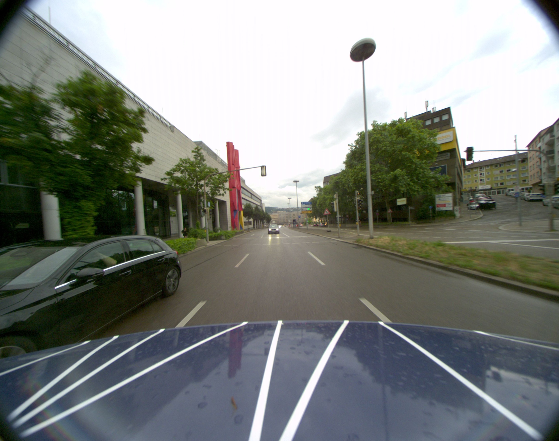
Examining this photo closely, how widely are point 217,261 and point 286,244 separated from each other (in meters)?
6.32

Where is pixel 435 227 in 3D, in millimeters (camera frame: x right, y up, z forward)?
(19153, -653, 24276)

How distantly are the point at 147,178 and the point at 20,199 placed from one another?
9.21m

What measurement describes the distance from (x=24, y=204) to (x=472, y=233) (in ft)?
104

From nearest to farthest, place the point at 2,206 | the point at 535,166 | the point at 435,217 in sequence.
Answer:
the point at 2,206 < the point at 435,217 < the point at 535,166

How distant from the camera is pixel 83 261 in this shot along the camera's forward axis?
275 cm

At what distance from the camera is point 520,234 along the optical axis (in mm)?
13619

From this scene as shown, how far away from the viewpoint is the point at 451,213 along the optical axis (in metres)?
31.3

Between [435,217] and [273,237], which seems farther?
[435,217]

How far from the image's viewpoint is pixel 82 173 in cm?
798

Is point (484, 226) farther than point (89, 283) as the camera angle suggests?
Yes

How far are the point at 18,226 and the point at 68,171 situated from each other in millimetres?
11286

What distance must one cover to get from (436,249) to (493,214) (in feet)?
112

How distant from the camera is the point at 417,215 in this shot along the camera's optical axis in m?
37.3

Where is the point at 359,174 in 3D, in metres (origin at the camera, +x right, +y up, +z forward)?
(12.88, 7.96, 32.10)

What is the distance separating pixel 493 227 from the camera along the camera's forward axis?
19.0 m

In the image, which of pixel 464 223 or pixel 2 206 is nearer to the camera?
pixel 2 206

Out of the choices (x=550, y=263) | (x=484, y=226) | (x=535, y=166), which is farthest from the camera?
(x=535, y=166)

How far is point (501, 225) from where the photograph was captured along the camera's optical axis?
2020cm

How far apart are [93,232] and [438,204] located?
4223 cm

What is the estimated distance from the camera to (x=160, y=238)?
91.6 ft

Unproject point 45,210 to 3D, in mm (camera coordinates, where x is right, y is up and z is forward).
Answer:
(-14523, 759, 12129)

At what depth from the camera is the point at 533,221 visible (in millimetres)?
19870
